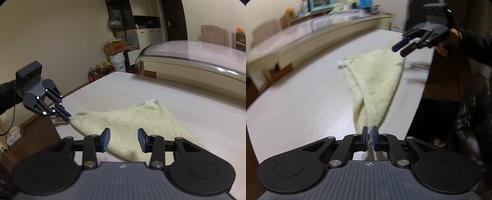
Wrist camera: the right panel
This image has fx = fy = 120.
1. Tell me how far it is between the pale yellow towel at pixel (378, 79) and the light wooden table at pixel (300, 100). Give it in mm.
194 mm
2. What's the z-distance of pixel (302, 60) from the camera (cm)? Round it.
33 cm
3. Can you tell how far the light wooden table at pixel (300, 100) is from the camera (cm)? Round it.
24 cm
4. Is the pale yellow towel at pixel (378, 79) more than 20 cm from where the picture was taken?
yes
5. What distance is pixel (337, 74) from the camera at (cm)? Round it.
30 cm
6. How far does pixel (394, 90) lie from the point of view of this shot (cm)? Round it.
25 cm
